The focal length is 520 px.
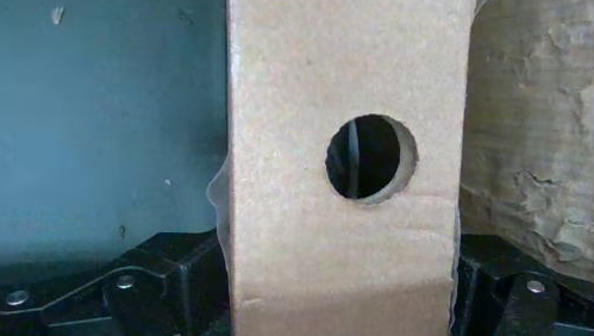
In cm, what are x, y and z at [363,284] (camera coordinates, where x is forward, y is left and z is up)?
(12.0, -1.5, -2.7)

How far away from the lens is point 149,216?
11.08 inches

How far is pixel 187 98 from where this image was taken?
0.904ft

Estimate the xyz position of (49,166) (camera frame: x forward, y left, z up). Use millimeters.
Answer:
(266, 127, 1)

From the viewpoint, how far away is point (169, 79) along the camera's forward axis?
0.891 feet

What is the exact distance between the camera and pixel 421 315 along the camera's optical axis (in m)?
0.123

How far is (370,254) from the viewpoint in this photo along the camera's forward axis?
119 millimetres

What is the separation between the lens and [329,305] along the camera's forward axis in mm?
119

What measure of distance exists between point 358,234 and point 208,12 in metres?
0.189

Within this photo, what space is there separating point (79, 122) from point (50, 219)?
0.177 feet

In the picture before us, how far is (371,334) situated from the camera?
12.2 cm

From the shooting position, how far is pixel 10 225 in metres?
0.267

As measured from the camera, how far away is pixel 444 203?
0.393 feet

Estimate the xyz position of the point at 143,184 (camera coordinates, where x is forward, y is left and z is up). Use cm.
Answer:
(27.8, 8.2, -0.9)

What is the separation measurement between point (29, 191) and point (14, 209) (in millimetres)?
12

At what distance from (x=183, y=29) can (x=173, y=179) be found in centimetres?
7.9
